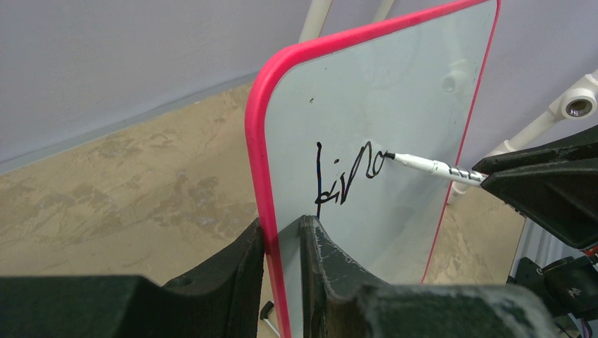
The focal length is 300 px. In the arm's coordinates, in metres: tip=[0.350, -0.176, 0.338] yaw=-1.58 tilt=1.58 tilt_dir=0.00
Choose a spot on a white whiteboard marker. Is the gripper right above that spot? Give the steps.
White whiteboard marker: pixel (441, 169)
Going straight down, the gripper lands at: (287, 221)
Gap right in the image ≈ 0.108 m
Gap up in the image ≈ 0.062 m
Image right, in the arm's axes = (cos(yaw), sin(yaw)) = (cos(-1.58), sin(-1.58)) = (-0.009, -1.000)
Image up, in the arm's axes = (-sin(yaw), cos(yaw)) = (1.000, -0.009)
Move = gap right * image right + gap up * image up = 0.108 * (-0.009, -1.000) + 0.062 * (1.000, -0.009) = (0.061, -0.109) m
New position = tip + move = (0.350, -0.176) + (0.061, -0.109) = (0.411, -0.285) m
Distance to move = sqrt(0.061^2 + (-0.109)^2) = 0.125 m
Lined up (within 0.02 m)? 0.125 >= 0.02, so no
